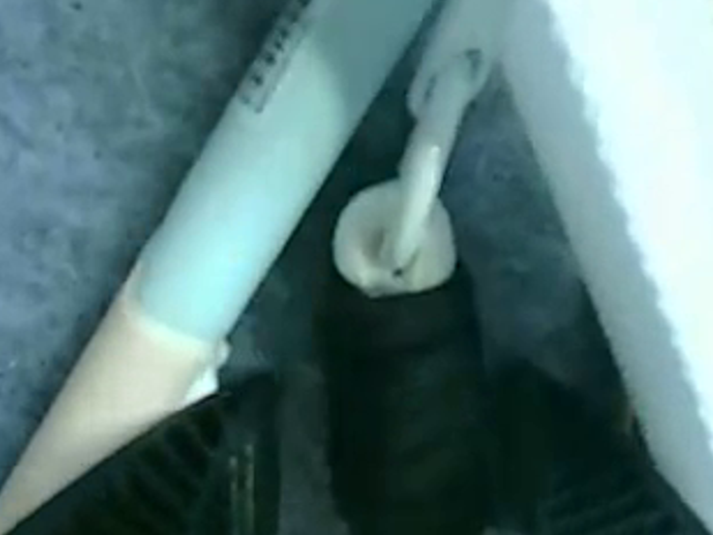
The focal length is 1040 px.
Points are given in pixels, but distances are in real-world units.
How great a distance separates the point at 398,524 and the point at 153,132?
0.159 feet

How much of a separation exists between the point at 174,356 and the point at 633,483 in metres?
0.048

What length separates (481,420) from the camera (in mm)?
110

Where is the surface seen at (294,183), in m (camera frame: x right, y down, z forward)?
(-0.006, -0.008, 0.103)

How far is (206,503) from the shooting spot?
0.339 ft

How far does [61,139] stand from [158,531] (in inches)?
1.65

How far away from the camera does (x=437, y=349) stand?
0.105 metres

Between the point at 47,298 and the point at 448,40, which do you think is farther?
the point at 47,298

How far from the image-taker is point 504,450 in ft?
0.372

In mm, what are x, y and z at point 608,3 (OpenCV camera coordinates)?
(20, -21, 82)

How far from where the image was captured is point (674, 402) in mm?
97

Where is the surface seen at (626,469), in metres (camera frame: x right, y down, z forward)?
(0.027, 0.020, 0.105)

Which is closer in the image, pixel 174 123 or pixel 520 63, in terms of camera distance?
pixel 520 63

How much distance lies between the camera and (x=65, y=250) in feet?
0.373

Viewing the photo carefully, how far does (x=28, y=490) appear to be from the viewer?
0.382 feet

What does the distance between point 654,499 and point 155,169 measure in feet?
0.199

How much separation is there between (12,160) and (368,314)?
42 mm

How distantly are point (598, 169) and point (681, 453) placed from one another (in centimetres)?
3.1

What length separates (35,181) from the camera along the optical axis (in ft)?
0.364

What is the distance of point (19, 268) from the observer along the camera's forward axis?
0.375ft

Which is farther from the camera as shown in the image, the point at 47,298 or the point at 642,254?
the point at 47,298
